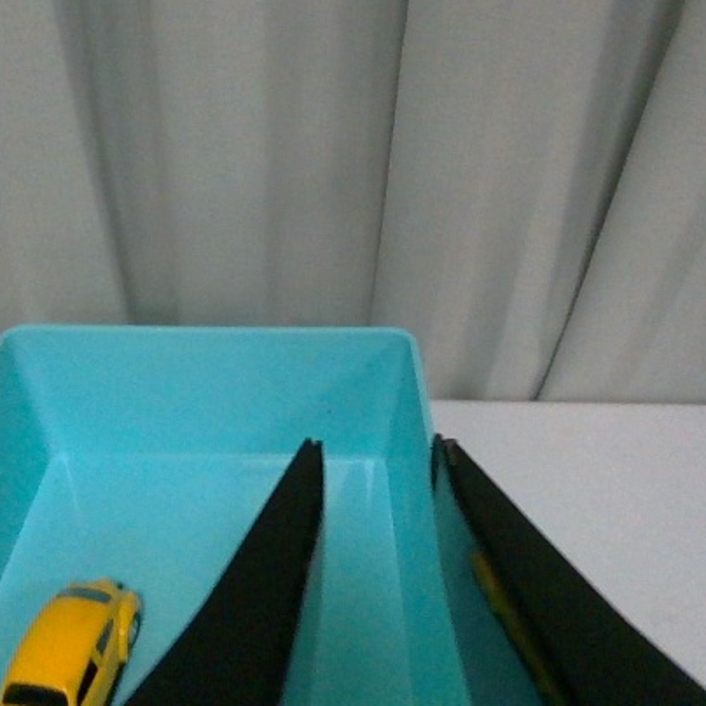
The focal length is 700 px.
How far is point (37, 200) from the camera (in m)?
0.396
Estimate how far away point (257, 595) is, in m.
0.069
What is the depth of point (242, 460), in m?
0.454
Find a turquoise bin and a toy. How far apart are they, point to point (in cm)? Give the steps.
Turquoise bin: at (119, 453), depth ≈ 45.5 cm
Toy: at (72, 652), depth ≈ 30.5 cm
Difference across the image ≈ 5.7 cm
Depth difference = 45.5 - 30.5 = 15.0 cm
Total distance = √(difference across the image² + depth difference²) = √(5.7² + 15.0²) = 16.0 cm
